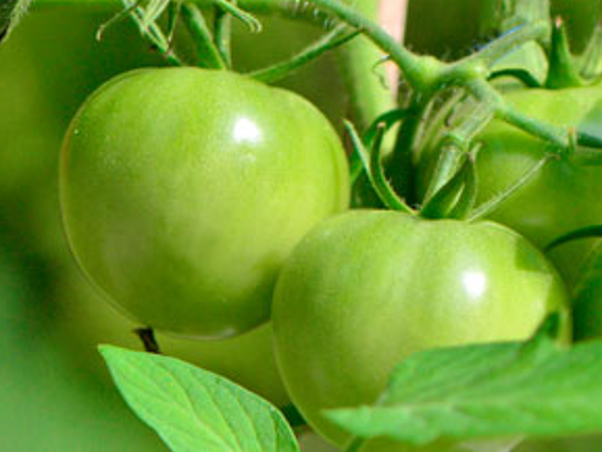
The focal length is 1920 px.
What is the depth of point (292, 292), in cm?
45.8
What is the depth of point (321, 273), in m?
0.45
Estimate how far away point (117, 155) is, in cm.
48.4
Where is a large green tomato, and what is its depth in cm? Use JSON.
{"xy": [400, 313], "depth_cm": 43.8}
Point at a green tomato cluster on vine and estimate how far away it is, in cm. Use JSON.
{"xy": [411, 286], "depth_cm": 43.9}
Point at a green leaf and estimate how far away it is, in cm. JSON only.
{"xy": [538, 390], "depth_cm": 36.0}
